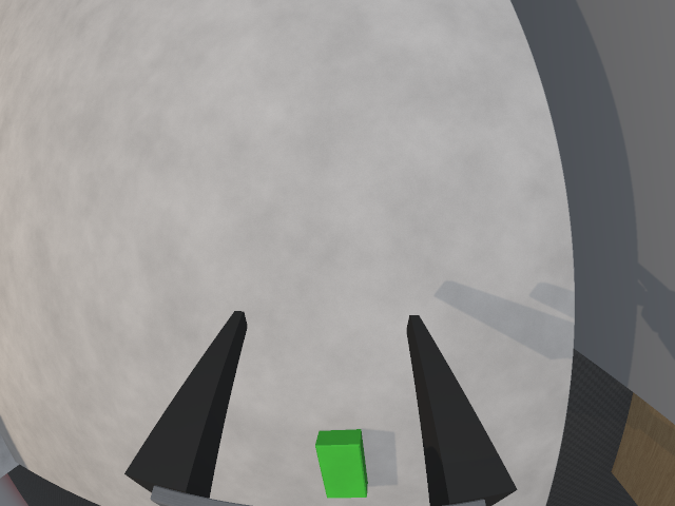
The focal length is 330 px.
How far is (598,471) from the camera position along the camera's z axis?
3.361 ft

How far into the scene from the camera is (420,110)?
218mm

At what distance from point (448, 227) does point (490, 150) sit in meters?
0.07

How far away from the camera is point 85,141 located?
0.25m

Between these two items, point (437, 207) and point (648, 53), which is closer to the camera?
point (437, 207)

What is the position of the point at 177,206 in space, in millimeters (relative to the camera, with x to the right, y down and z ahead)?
(-132, -39, 247)

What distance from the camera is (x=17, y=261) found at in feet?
0.93

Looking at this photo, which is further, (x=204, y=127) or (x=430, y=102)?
(x=204, y=127)

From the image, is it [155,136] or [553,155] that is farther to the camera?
[155,136]

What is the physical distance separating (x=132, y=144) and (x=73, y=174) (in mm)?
93

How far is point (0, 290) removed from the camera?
298 mm

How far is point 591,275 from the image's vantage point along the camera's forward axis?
55.1 cm

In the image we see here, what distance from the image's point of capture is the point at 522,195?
0.710 feet

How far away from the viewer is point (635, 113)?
32.7cm

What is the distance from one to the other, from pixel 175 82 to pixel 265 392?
0.28m

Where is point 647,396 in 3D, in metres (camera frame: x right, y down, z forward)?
(0.552, 0.257, 0.353)

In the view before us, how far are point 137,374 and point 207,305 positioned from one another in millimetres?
126
